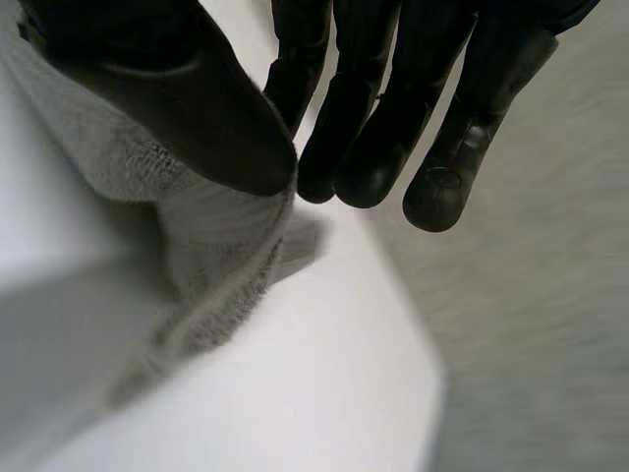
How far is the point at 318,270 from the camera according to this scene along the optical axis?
1.797 feet

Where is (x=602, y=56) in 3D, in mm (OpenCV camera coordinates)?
(394, -238, 518)

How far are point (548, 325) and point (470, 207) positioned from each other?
0.736 ft

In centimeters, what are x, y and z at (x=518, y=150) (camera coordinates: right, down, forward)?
(31.5, -12.4, 58.5)

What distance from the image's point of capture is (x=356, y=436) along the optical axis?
0.489 meters

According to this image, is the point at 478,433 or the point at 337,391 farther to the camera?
the point at 478,433

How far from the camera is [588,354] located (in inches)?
23.36

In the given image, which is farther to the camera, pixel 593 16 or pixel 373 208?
pixel 373 208

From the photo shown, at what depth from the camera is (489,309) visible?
2.126 ft

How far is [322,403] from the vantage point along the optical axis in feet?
1.537

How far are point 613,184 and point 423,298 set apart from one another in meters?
0.331

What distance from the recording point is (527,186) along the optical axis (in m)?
0.589

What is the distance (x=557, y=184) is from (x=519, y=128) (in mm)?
101

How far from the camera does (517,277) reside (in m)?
0.619

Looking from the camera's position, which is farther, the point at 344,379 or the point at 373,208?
the point at 373,208

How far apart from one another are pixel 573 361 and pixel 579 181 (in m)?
0.283

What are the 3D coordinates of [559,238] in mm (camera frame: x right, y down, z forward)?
(378, 9, 583)

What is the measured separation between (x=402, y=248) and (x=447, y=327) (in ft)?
0.531

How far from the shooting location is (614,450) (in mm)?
598

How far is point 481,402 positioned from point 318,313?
0.388m

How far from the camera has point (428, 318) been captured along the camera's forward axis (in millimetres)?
696
